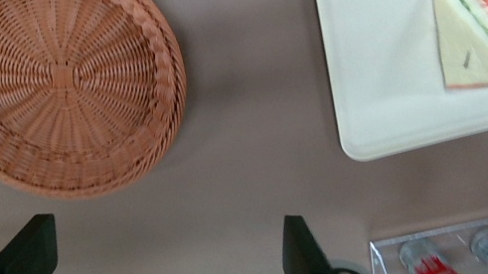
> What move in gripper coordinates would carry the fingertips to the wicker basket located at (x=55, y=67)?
Left by 6.3 inches; up by 1.5 inches; forward by 12.1 inches.
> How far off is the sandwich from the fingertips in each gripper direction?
Right by 12.1 inches; up by 3.4 inches; forward by 10.4 inches.
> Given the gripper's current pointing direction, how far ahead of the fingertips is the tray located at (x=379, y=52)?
12.8 inches.
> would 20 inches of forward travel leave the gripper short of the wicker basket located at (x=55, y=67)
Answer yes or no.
No.
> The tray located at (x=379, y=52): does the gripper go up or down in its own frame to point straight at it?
Up.
